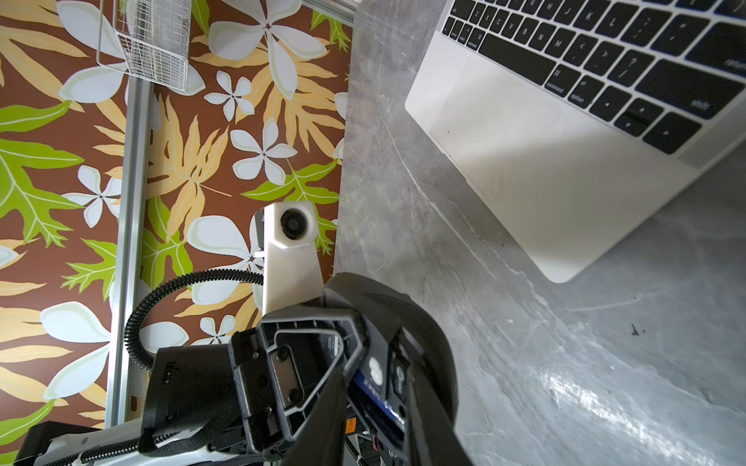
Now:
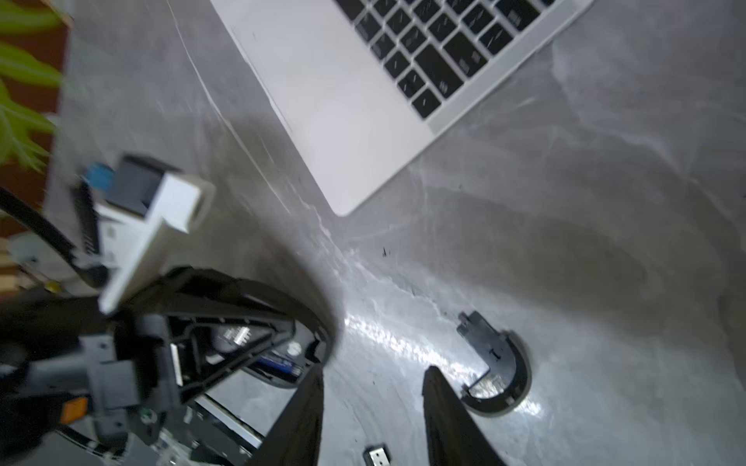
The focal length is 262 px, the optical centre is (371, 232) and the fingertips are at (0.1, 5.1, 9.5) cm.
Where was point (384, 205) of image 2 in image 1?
[622, 267]
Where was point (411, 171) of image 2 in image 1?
[662, 221]
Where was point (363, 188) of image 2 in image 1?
[590, 248]
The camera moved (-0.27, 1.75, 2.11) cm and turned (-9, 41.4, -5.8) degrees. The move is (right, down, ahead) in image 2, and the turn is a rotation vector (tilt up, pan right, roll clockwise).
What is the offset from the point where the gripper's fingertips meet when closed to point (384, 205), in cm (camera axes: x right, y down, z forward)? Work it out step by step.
In image 1: (622, 267)
Lens distortion: small, but non-square pixels can throw off triangulation
Depth ≈ 20.7 cm
Right of the camera ≈ 1.1 cm
Down from the camera ≈ -2.0 cm
Offset = (right, down, depth) - fingertips = (1.1, -2.0, 20.7) - (0.1, 5.1, 9.5) = (1.0, -7.1, 11.2) cm
Between the fingers? no
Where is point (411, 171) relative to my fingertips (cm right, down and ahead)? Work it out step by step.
In image 1: (662, 221)
Lens distortion: small, but non-square pixels can throw off triangulation
Depth ≈ 20.0 cm
Right of the camera ≈ 3.1 cm
Down from the camera ≈ -4.4 cm
Offset = (right, down, depth) - fingertips = (3.1, -4.4, 20.0) - (0.1, 5.1, 9.5) = (3.0, -9.5, 10.5) cm
Between the fingers? no
